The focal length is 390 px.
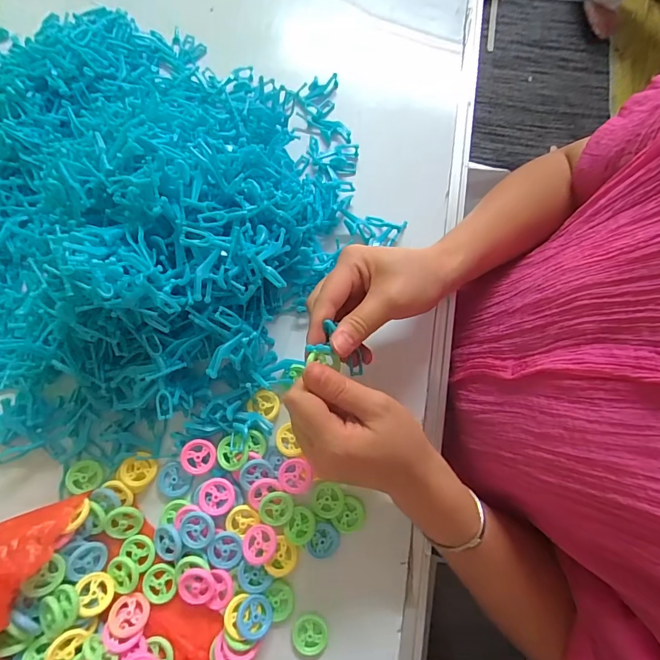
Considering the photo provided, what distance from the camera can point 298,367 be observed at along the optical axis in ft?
1.224

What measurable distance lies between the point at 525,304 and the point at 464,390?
94mm

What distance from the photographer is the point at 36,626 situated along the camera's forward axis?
298 millimetres

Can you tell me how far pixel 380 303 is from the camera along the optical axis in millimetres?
283

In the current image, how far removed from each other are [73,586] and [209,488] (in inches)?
4.87

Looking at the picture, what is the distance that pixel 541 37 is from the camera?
107.5 cm

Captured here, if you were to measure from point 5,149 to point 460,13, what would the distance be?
21.04 inches

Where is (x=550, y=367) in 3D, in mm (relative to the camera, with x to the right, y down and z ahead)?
(155, 26, 277)

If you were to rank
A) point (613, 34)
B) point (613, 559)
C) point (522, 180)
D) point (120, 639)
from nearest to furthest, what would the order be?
1. point (613, 559)
2. point (120, 639)
3. point (522, 180)
4. point (613, 34)

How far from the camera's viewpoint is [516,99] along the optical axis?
3.444ft

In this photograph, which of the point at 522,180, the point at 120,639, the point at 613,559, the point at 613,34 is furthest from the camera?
the point at 613,34

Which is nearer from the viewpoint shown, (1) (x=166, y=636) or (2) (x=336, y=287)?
(2) (x=336, y=287)

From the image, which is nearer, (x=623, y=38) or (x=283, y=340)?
(x=283, y=340)

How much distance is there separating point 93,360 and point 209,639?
0.822ft

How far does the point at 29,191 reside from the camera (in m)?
0.392

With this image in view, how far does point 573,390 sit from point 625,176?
173 mm

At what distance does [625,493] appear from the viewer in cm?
22.3

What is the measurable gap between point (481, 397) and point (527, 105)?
3.430 feet

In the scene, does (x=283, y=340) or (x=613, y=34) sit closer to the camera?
(x=283, y=340)

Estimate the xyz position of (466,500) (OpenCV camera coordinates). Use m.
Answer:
(0.103, 0.128, 0.299)

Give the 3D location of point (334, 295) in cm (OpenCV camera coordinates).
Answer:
(0.4, -2.5, 28.5)

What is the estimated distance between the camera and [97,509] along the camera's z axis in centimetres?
33.3

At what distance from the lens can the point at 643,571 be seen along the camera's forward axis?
0.720 feet
